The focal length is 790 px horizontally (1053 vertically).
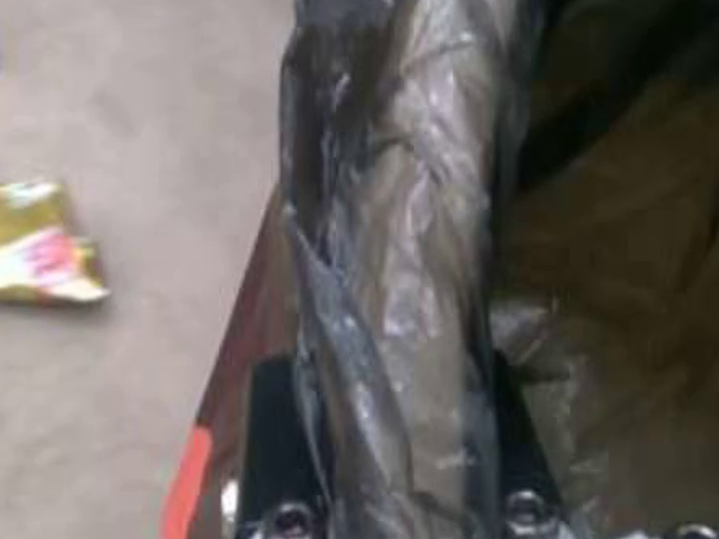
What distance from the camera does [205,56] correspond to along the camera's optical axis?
0.664m

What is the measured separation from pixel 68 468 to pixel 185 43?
33.3 cm

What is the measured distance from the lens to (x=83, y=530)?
16.12 inches

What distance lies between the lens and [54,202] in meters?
0.514

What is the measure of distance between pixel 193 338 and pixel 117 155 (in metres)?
0.135

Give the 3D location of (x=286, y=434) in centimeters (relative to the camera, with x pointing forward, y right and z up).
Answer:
(12.1, -1.1, -1.9)

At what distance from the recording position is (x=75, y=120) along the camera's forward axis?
1.903 feet

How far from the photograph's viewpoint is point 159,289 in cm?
51.6

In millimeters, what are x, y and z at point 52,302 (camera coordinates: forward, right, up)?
(476, -188, -16)

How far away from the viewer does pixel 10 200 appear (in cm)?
50.4

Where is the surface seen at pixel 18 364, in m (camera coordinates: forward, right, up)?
(0.447, -0.197, -0.041)

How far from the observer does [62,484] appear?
41.6 centimetres

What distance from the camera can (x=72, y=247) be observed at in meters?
0.499

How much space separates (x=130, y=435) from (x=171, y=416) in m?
0.028

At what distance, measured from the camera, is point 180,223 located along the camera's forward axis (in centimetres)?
55.6
